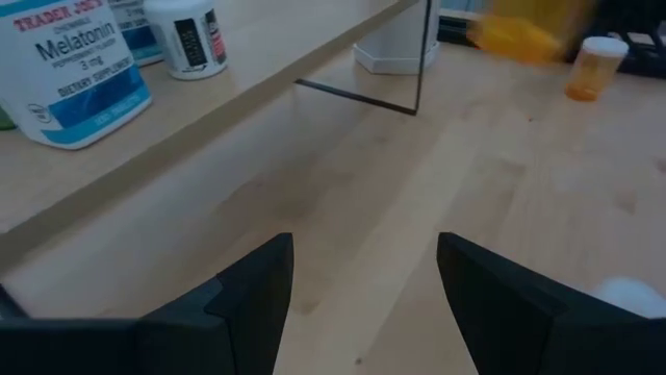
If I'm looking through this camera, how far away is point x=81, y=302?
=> 25.2 centimeters
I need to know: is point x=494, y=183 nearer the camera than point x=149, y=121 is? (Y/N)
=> N
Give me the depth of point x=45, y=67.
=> 12.1 centimeters
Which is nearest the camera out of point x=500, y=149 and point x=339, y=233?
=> Point x=339, y=233
